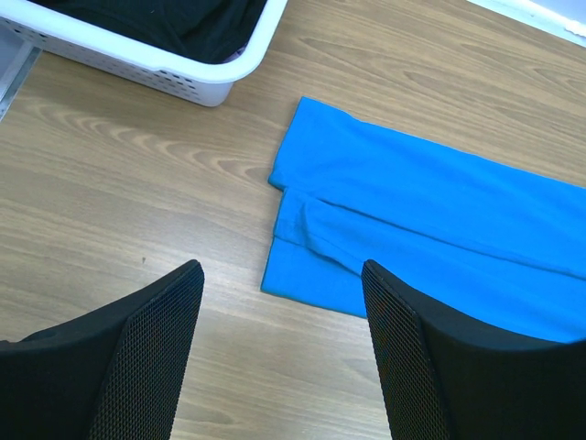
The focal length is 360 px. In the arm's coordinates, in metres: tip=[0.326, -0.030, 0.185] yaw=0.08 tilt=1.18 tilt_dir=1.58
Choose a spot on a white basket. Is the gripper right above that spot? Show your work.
White basket: pixel (41, 20)
Spot straight below the gripper: (254, 298)
Offset right in the image ~ -0.151 m
Offset up in the image ~ 0.169 m
Image right, in the arm's axes = (cos(yaw), sin(yaw)) = (cos(0.08), sin(0.08)) = (0.997, 0.080)
Image up, in the arm's axes = (-sin(yaw), cos(yaw)) = (-0.080, 0.997)
Move = offset right * image right + offset up * image up = -0.151 * (0.997, 0.080) + 0.169 * (-0.080, 0.997) = (-0.164, 0.156) m
Goal = tip + move = (0.326, -0.030) + (-0.164, 0.156) = (0.162, 0.126) m
Length of the move = sqrt((-0.164)**2 + 0.156**2) = 0.226 m
Lined up (within 0.02 m)? 0.226 >= 0.02, so no
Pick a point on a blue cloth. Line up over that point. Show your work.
Blue cloth: pixel (482, 234)
Spot straight below the gripper: (254, 298)
Offset right in the image ~ 0.232 m
Offset up in the image ~ 0.066 m
Image right, in the arm's axes = (cos(yaw), sin(yaw)) = (cos(0.08), sin(0.08)) = (0.997, 0.080)
Image up, in the arm's axes = (-sin(yaw), cos(yaw)) = (-0.080, 0.997)
Move = offset right * image right + offset up * image up = 0.232 * (0.997, 0.080) + 0.066 * (-0.080, 0.997) = (0.226, 0.084) m
Goal = tip + move = (0.326, -0.030) + (0.226, 0.084) = (0.552, 0.054) m
Length of the move = sqrt(0.226**2 + 0.084**2) = 0.241 m
Lined up to begin with (within 0.02 m)? 0.241 >= 0.02, so no
